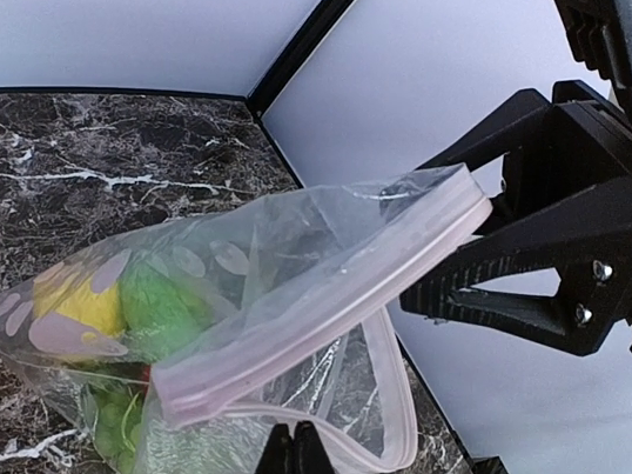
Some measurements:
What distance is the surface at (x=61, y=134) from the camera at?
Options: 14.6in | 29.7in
14.6in
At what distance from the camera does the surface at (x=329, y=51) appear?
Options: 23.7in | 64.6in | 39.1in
23.7in
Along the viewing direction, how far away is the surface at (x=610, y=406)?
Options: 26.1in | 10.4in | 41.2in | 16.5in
16.5in
